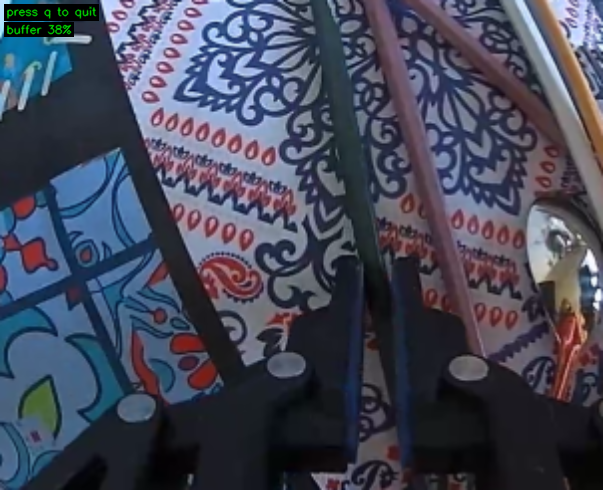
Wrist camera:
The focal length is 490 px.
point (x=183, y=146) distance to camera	132 mm
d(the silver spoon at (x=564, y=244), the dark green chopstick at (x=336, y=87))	83 mm
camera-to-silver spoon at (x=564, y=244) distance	128 mm
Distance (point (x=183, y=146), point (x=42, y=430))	96 mm
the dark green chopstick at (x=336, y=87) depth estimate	133 mm
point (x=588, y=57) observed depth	136 mm
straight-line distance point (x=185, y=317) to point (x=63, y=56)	90 mm
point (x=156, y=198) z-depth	131 mm
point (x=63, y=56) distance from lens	134 mm
